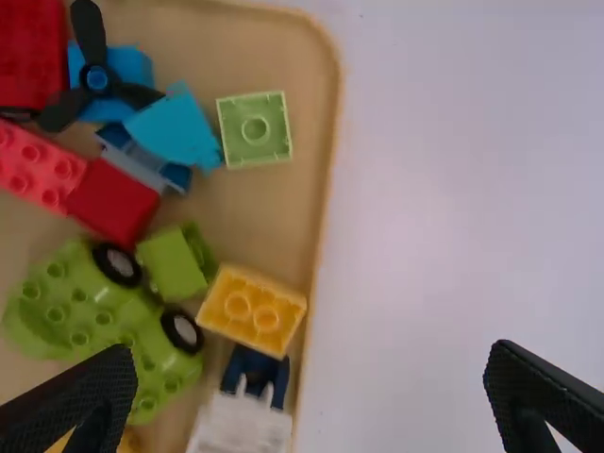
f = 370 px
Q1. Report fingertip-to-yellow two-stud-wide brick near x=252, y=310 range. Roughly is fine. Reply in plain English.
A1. The Euclidean distance from the gripper fingertips to the yellow two-stud-wide brick near x=252, y=310 is 100 mm.

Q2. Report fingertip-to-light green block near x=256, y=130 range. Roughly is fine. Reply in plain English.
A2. The Euclidean distance from the gripper fingertips to the light green block near x=256, y=130 is 118 mm.

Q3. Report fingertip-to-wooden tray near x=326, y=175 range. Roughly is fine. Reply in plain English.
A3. The Euclidean distance from the gripper fingertips to the wooden tray near x=326, y=175 is 124 mm.

